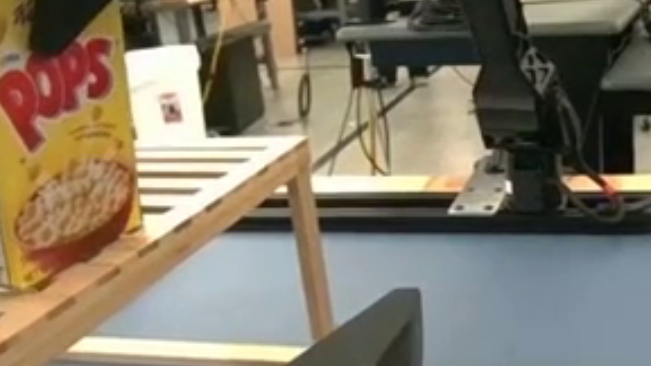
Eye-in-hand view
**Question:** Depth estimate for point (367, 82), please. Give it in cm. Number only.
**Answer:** 130

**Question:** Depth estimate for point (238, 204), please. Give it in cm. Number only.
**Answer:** 41

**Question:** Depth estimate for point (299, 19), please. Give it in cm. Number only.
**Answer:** 563

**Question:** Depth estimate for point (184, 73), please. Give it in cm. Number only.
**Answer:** 427

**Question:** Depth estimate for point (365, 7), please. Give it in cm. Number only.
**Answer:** 126

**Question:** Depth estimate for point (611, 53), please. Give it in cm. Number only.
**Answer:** 105

